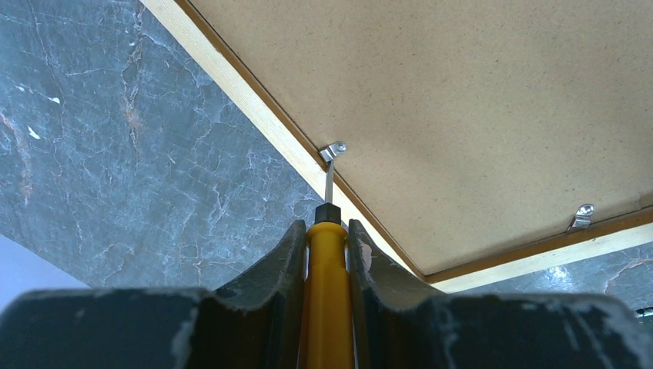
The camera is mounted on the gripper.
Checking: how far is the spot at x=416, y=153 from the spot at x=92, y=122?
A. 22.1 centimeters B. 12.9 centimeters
A.

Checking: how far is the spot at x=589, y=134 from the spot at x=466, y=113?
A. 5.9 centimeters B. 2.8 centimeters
A.

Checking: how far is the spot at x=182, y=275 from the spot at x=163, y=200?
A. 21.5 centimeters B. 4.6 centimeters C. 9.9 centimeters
C.

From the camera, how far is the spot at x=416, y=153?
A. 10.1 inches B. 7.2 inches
B.

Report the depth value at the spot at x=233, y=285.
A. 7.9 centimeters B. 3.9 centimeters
A.

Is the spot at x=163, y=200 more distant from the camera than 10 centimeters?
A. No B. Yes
B.

